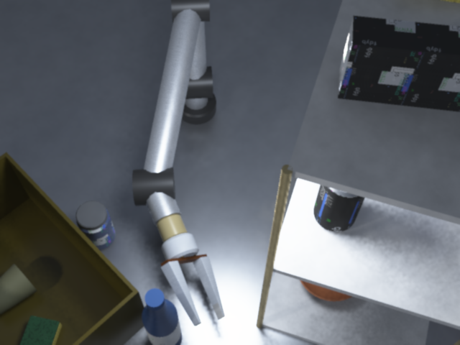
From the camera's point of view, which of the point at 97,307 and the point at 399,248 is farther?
the point at 97,307

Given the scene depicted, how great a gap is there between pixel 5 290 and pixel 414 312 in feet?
2.357

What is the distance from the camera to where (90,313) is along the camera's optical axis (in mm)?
1166

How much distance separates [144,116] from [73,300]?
44.8 cm

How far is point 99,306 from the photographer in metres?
1.173

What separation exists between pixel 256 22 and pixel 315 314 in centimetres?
75.9

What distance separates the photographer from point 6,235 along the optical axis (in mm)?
1245

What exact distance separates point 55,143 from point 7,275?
341mm

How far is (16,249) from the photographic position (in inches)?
48.43

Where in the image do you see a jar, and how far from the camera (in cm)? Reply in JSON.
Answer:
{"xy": [95, 223], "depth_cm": 114.7}

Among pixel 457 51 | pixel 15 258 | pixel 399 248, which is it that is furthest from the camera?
pixel 15 258

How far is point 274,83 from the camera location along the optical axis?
145.1 cm

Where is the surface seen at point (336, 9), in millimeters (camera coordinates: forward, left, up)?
(1573, -273, 417)

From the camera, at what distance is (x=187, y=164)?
1.336 meters

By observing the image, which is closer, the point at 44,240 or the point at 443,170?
the point at 443,170

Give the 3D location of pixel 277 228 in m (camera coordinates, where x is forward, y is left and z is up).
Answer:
(0.772, -0.059, -0.070)

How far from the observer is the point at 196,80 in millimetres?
1294

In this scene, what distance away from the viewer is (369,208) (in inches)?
37.56
